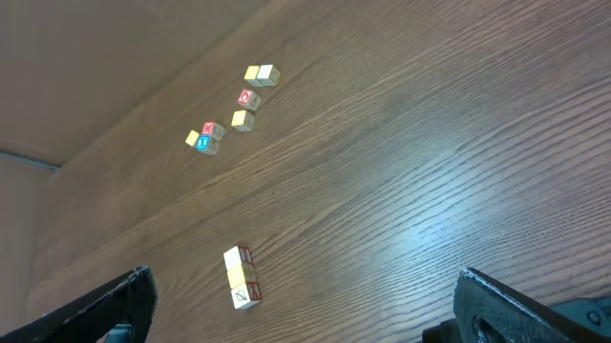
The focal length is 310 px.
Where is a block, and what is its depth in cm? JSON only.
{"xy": [244, 293], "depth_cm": 46.6}
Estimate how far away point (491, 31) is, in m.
0.429
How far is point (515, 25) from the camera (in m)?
0.415
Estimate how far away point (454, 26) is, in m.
0.460
